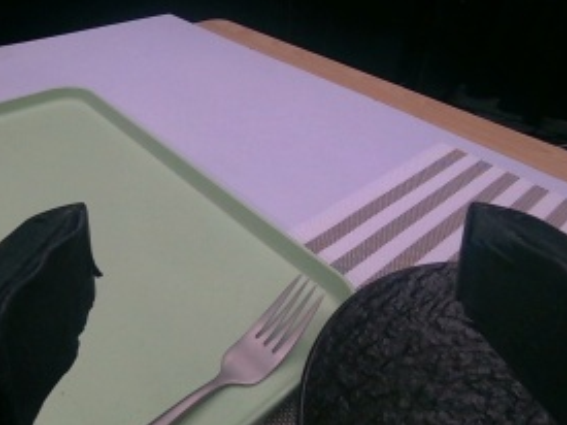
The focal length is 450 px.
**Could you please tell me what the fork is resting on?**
The fork is resting on the light green tray.

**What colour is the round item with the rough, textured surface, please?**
Black.

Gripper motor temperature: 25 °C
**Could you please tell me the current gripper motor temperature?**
25 °C.

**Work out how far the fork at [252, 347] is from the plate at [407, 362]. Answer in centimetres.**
7.4 cm

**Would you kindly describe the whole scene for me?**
A pale tabletop with a wooden strip along its far edge holds a light green tray with a fork on it. Beside the tray are a round black textured item and a striped mat. Two dark gripper fingers reach in from the left and right, and the background is very dark.

